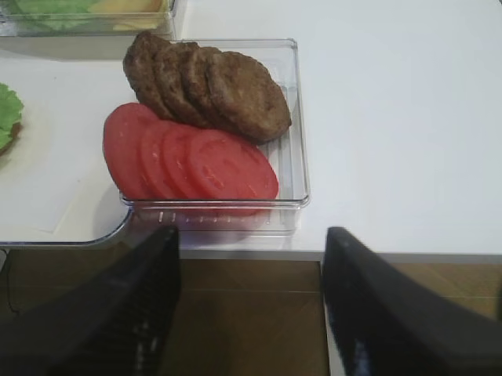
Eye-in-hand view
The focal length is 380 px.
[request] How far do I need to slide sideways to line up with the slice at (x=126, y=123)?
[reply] left by 3.5 in
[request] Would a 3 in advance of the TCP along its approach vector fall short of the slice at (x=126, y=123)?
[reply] yes
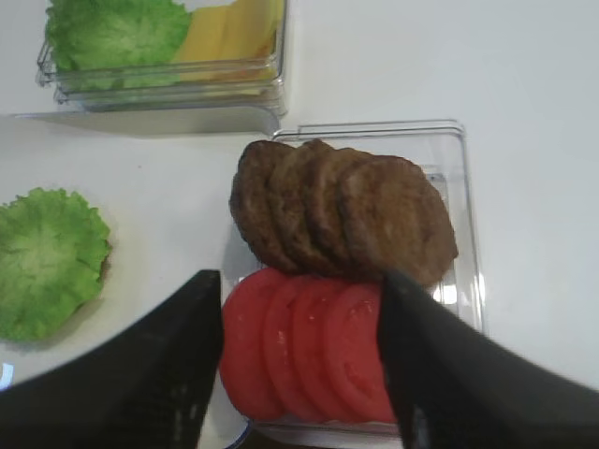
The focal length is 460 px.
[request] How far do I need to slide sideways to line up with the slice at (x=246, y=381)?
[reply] left by 1.1 in
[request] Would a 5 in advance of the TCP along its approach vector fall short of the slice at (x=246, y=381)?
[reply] no
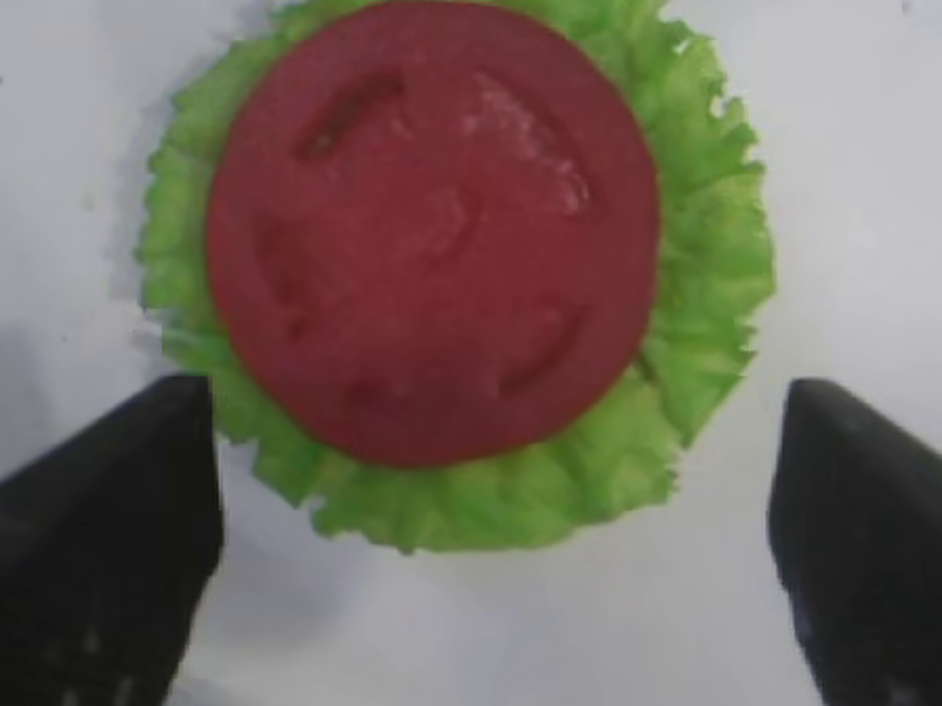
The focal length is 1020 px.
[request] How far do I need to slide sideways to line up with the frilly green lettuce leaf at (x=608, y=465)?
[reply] right by 0.8 in
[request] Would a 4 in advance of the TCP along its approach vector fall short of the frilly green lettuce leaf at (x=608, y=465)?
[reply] no
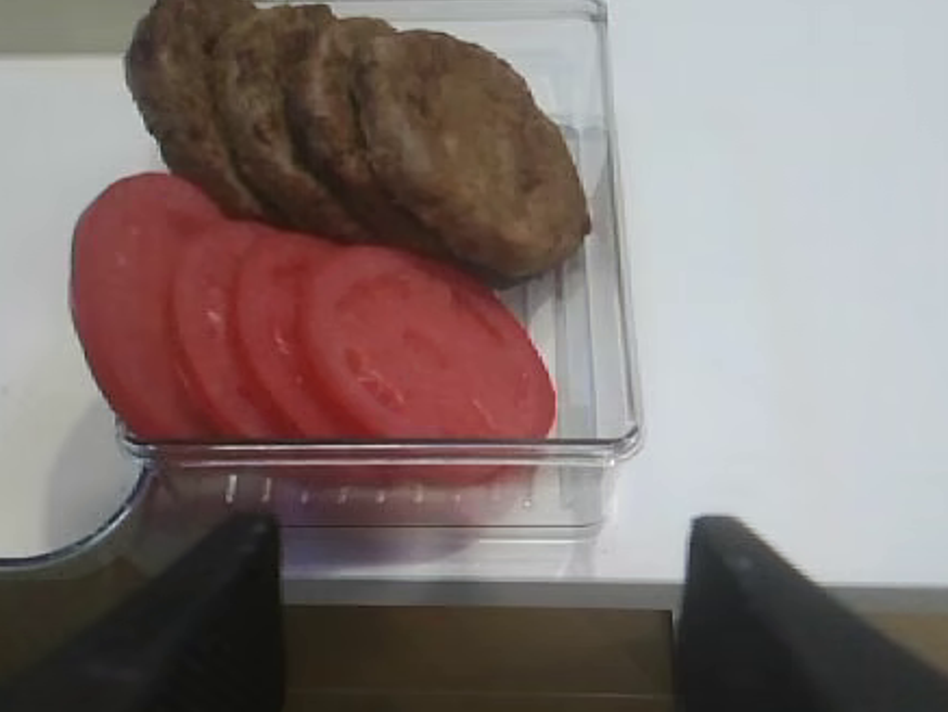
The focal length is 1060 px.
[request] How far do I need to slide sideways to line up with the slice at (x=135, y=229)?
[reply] left by 3.5 in
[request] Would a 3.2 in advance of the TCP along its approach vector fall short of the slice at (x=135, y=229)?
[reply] yes
